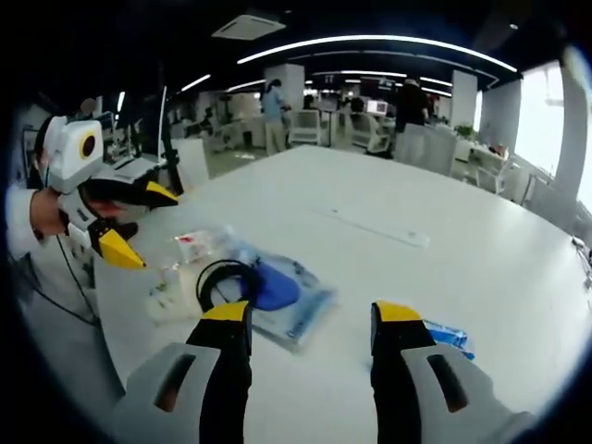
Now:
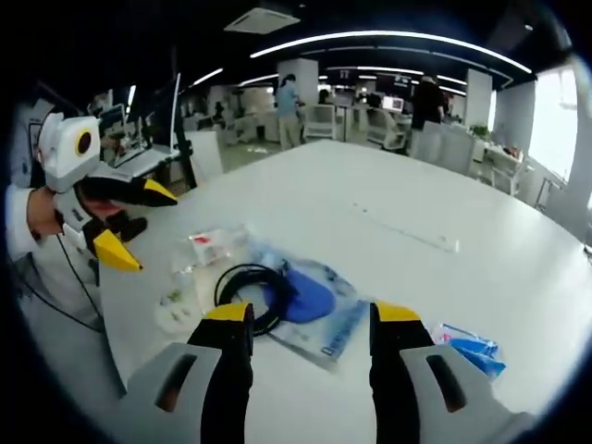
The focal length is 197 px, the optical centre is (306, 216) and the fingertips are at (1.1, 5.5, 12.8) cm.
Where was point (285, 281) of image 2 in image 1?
[256, 274]
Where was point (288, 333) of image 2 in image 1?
[256, 318]
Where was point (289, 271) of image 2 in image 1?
[260, 265]
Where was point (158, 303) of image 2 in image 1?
[148, 294]
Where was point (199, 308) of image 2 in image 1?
[182, 295]
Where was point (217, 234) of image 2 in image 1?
[200, 234]
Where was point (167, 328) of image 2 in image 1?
[156, 317]
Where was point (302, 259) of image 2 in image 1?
[274, 255]
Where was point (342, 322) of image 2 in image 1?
[305, 309]
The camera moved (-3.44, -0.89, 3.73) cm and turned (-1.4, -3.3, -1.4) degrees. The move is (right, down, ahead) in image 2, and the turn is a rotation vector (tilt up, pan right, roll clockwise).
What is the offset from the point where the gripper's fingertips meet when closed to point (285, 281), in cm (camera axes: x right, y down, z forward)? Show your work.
Same point in image 1: (256, 274)
Lens distortion: too large to triangulate
Depth by eye ≈ 26.3 cm
Right of the camera ≈ -2.9 cm
Down from the camera ≈ 9.1 cm
Offset = (right, down, depth) - fingertips = (-2.9, 9.1, 26.3) - (1.1, 5.5, 12.8) = (-4.0, 3.6, 13.5) cm
If I closed now, would that point be between the fingertips? no
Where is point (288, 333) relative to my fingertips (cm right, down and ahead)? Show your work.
Same point in image 1: (256, 318)
Lens distortion: too large to triangulate
Depth by eye ≈ 21.3 cm
Right of the camera ≈ -2.3 cm
Down from the camera ≈ 14.6 cm
Offset = (right, down, depth) - fingertips = (-2.3, 14.6, 21.3) - (1.1, 5.5, 12.8) = (-3.4, 9.1, 8.5) cm
If I closed now, would that point be between the fingertips? no
